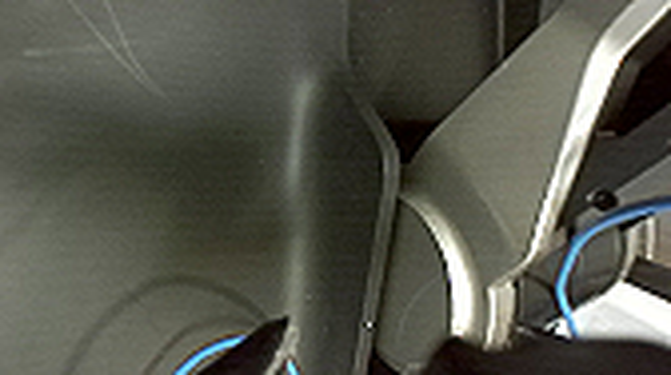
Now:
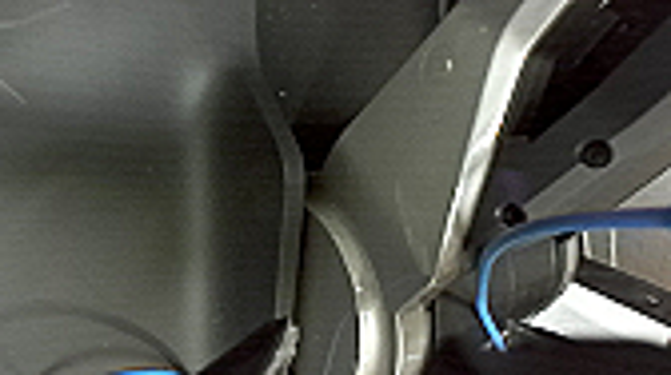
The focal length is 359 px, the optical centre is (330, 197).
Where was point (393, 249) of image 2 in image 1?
[487, 230]
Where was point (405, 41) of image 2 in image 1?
[465, 42]
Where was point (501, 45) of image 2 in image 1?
[597, 50]
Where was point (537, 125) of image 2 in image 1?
[621, 120]
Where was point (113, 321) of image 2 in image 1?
[228, 292]
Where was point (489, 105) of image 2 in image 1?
[585, 100]
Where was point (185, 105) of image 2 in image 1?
[291, 104]
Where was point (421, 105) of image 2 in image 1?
[516, 103]
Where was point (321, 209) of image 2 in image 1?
[413, 196]
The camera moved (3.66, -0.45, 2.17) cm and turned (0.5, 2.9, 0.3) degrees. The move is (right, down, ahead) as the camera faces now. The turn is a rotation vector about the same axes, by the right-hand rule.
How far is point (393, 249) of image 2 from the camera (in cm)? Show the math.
Match in image 1: (487, 230)
Lens distortion: small
Corrected for the turn = (487, 230) rotated by (-0.5, -2.9, -0.3) degrees = (466, 232)
Parallax in x = 466 - 393 = 73 px
Pixels from centre = 466 - 330 = 136 px
Depth = (focal length × move right - pixels from centre × move ahead) / parallax = (359 × 3.66 - 136 × 2.17) / 73 = (1313.94 - 295.12) / 73 = 1018.82 / 73 = 14.0 cm
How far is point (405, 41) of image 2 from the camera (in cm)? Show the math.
Match in image 1: (465, 42)
Lens distortion: small
Corrected for the turn = (465, 42) rotated by (-0.5, -2.9, -0.3) degrees = (443, 48)
Parallax in x = 443 - 405 = 38 px
Pixels from centre = 443 - 330 = 113 px
Depth = (focal length × move right - pixels from centre × move ahead) / parallax = (359 × 3.66 - 113 × 2.17) / 38 = (1313.94 - 245.21) / 38 = 1068.73 / 38 = 28.1 cm
